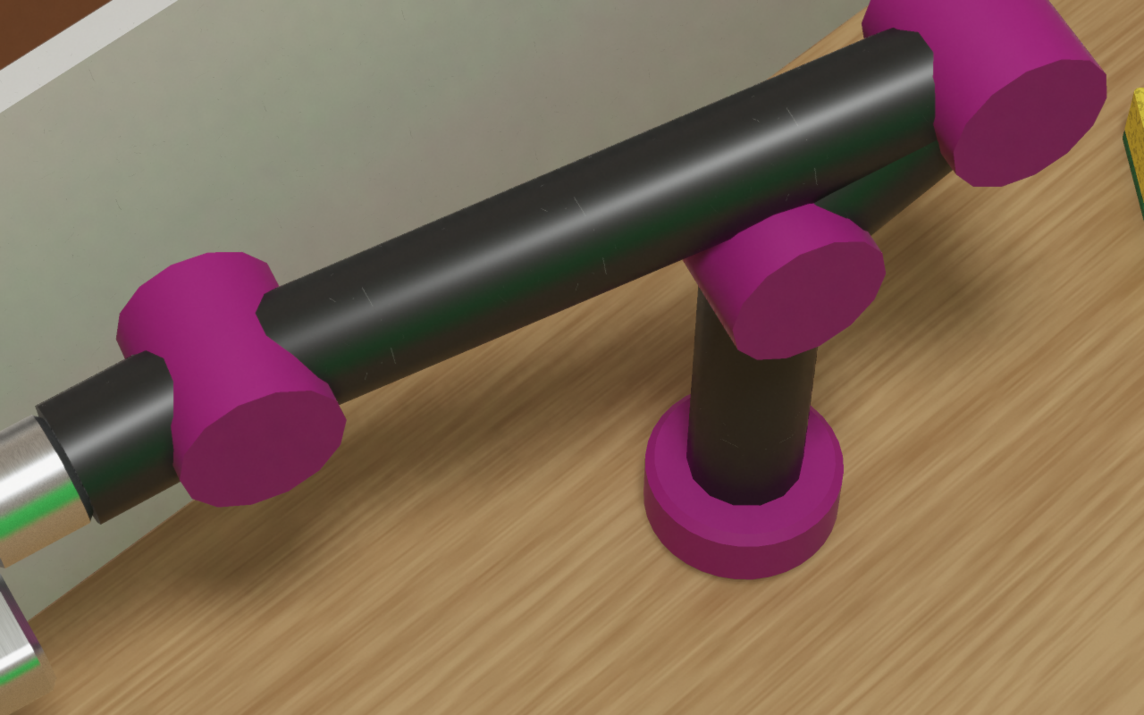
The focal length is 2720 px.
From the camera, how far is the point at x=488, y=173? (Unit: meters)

1.51m.

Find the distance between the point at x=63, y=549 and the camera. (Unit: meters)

1.43m.

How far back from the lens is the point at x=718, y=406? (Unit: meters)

1.14m.

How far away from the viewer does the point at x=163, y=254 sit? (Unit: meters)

1.33m.

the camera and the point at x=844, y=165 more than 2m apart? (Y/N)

N.

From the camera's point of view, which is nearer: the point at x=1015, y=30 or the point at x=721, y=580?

The point at x=1015, y=30.

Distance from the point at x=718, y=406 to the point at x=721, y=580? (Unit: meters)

0.11m.

